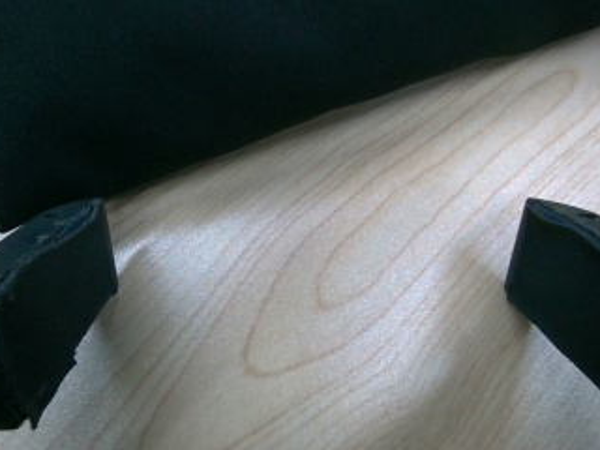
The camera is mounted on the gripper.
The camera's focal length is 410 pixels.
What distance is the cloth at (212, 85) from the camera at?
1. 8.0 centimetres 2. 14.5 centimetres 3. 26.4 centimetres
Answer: 1.
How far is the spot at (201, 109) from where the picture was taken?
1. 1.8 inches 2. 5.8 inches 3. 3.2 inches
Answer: 3.
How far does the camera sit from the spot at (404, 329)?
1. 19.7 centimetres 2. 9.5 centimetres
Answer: 2.
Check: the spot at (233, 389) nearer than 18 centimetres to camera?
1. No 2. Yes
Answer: 2.
